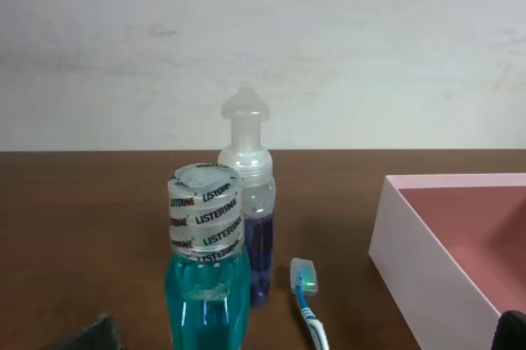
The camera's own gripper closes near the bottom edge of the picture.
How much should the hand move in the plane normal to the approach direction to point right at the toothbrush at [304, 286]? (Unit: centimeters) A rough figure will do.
To line the gripper up with the toothbrush at [304, 286] in its own frame, it should move 1 cm to the left and 15 cm down.

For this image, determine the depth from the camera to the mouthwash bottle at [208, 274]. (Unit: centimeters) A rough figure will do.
I'd say 17 cm.

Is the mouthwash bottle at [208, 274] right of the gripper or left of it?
Left!

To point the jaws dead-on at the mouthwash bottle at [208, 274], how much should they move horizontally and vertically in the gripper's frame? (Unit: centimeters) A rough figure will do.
Move the gripper 4 cm to the left and 3 cm down.

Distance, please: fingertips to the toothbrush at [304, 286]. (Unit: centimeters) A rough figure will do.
Estimated at 26 cm.

